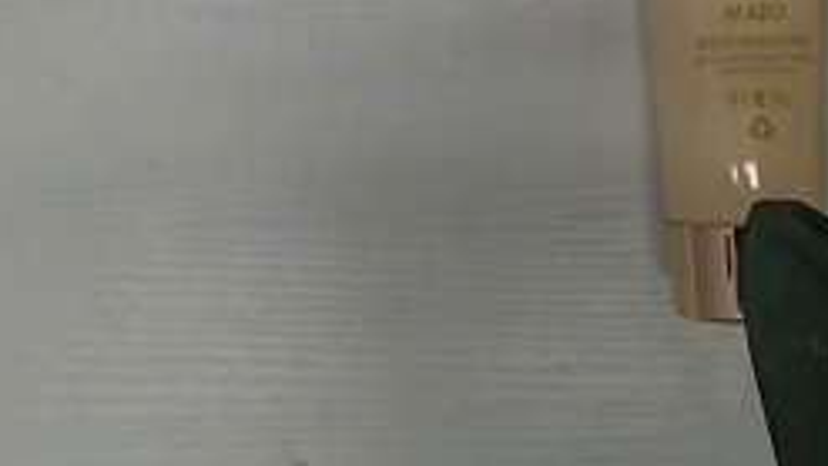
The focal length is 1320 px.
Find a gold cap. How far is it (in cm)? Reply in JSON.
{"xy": [702, 249], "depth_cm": 27.8}
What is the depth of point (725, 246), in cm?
27.6
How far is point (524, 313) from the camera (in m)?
0.307
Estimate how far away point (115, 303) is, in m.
0.311
